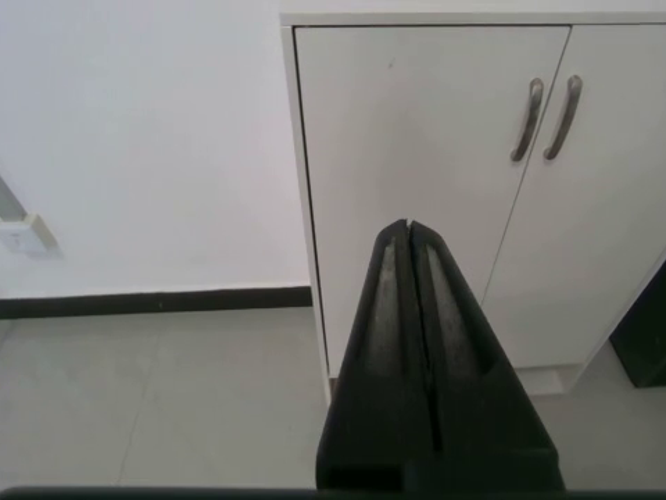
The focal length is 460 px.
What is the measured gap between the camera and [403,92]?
0.402 metres

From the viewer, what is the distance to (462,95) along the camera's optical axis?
406 mm

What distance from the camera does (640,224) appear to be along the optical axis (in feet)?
1.796

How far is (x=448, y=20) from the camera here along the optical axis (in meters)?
0.357

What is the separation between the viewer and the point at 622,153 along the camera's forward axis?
46.6cm

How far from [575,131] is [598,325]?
16.31 inches

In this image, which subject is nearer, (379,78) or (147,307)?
(379,78)

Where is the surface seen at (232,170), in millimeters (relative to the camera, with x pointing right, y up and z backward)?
(-169, 136, -801)

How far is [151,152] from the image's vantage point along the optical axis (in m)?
0.777

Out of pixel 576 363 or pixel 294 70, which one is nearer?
pixel 294 70

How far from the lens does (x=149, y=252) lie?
94.2 centimetres

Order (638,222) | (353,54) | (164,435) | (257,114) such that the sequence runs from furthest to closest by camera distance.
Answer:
(164,435), (257,114), (638,222), (353,54)

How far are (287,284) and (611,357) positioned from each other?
0.730 meters

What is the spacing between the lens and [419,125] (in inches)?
16.83

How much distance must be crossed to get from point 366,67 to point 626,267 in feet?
1.578

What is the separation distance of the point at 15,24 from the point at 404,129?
557 mm

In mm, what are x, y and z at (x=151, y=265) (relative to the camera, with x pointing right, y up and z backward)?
(-368, -33, -973)
